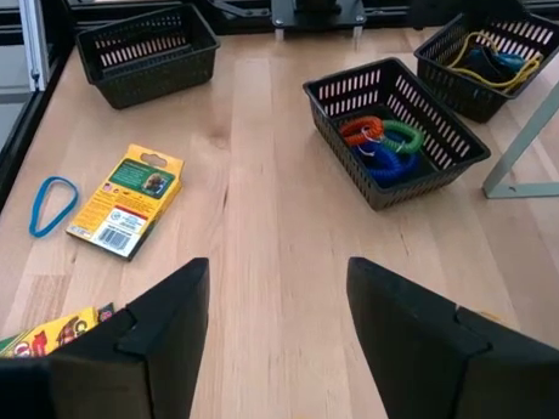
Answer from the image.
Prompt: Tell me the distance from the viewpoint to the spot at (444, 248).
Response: 0.365 m

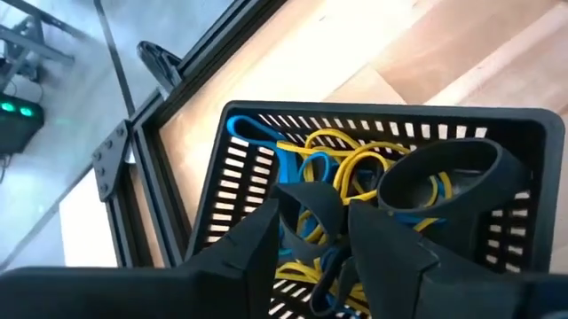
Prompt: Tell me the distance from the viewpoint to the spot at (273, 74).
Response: 0.230 m

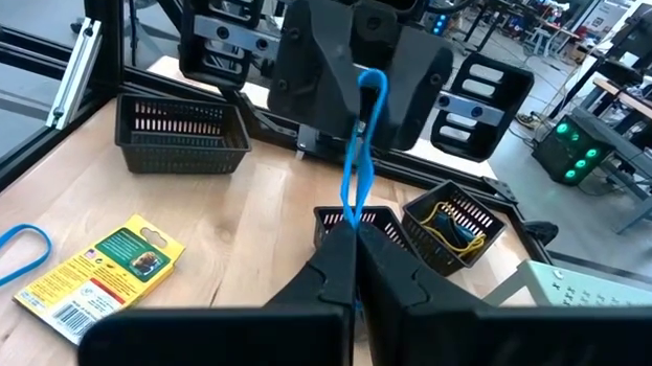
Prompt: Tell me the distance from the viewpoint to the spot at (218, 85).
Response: 0.189 m

